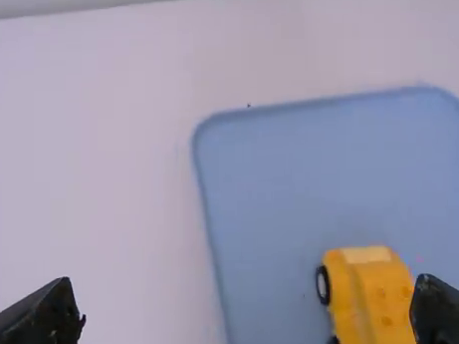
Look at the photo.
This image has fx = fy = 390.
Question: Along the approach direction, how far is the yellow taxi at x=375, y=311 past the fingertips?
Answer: 9.8 cm or so.

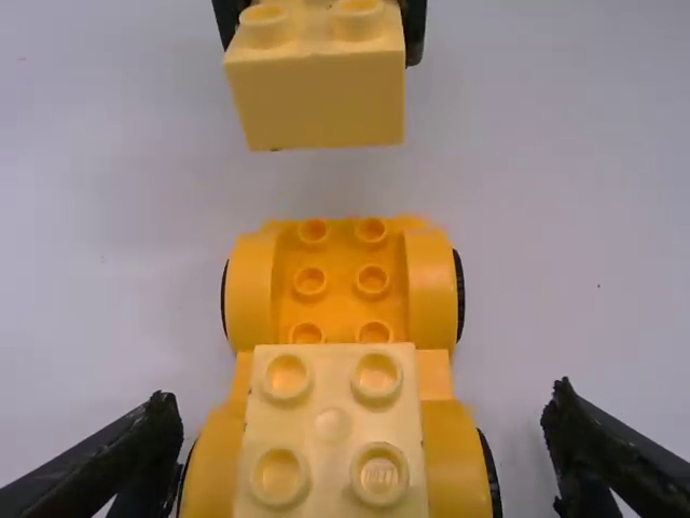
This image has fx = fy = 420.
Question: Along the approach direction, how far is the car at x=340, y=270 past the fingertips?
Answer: 2.9 cm or so.

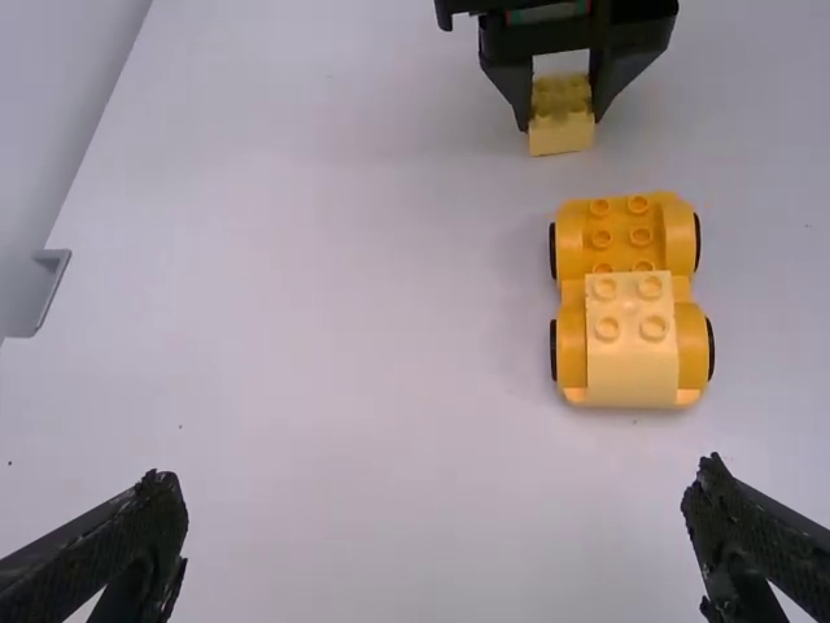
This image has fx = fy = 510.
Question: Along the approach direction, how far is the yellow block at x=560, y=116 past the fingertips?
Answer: 20.0 cm or so.

